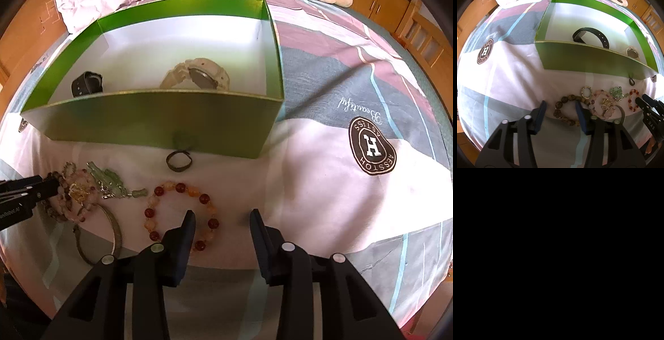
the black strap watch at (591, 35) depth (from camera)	0.159 meters
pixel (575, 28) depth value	0.161 meters
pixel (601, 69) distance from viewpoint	0.118 meters
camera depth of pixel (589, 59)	0.090 meters
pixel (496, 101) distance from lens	0.115 meters
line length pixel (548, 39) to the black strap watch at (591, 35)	0.105 meters
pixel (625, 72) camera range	0.115 meters
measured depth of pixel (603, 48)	0.067 meters
